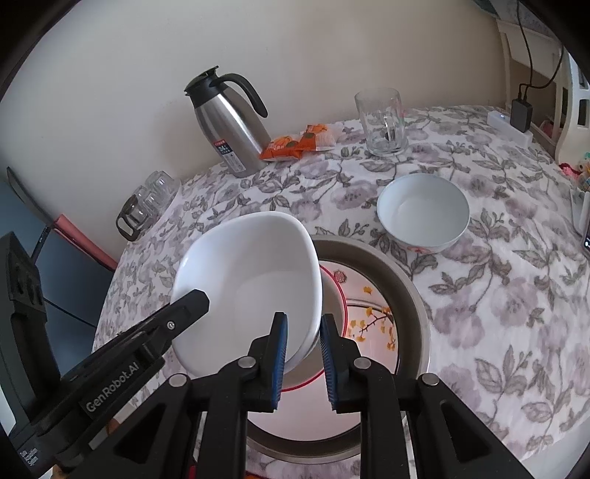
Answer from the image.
> Find the distance between point [491, 283] and the camera. Answer in a sentence.
As far as I can tell, point [491, 283] is 0.193 meters from the camera.
> distance from camera to point [347, 155]? Tell me briefly.
The camera's distance to point [347, 155] comes out to 0.397 meters.
> Is distance camera to point [113, 280] smaller than 0.28 meters?
No
> Say the depth of point [379, 327]. Tell me briefly.
Along the camera's viewing axis, point [379, 327] is 0.192 meters out.
> Give me the range from the camera to point [126, 125]. Tell me briefly.
The camera depth at point [126, 125] is 0.493 meters.
